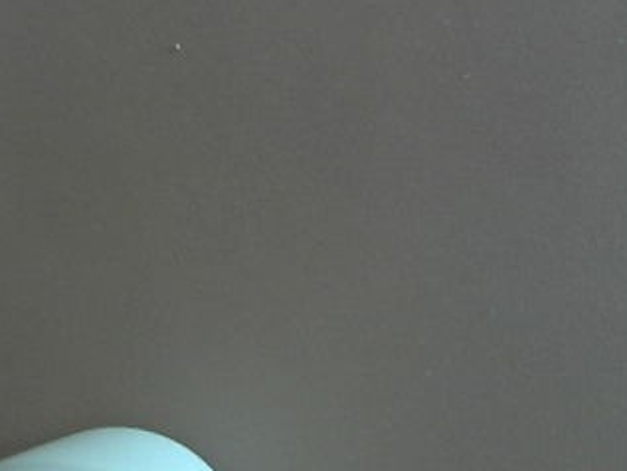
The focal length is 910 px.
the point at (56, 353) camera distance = 20 cm
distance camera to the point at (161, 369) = 21 cm
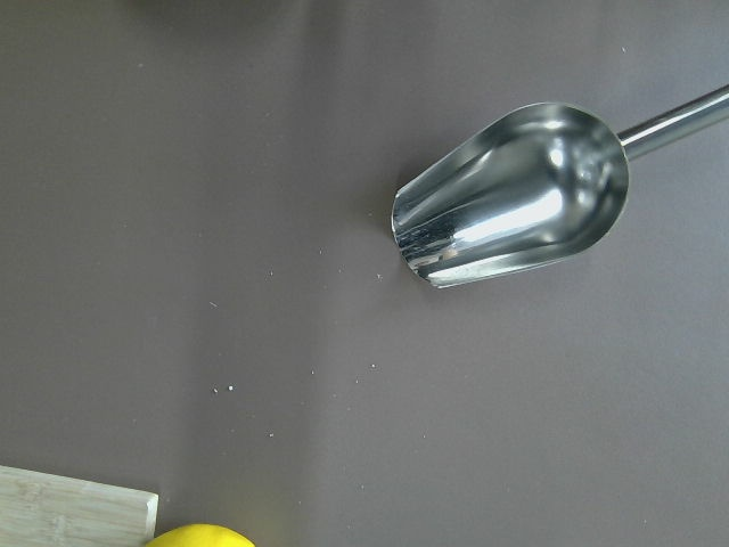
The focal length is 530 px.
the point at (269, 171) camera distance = 37 cm
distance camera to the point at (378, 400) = 37 cm
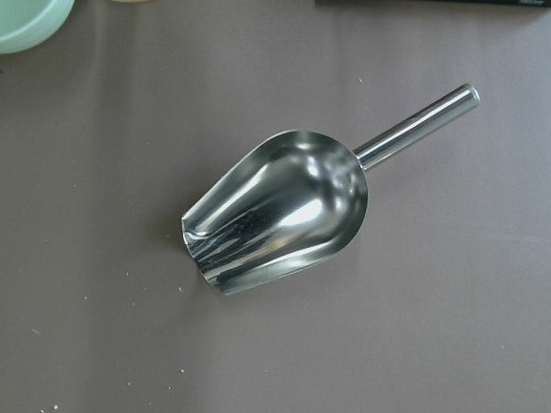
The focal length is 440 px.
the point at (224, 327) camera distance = 35 cm
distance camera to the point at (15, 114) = 36 cm
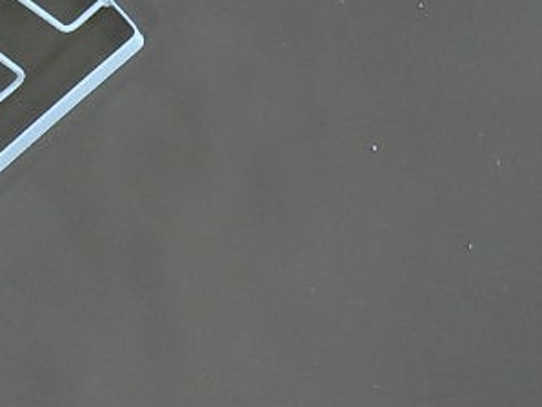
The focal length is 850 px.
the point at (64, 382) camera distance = 41 cm
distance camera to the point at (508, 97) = 41 cm
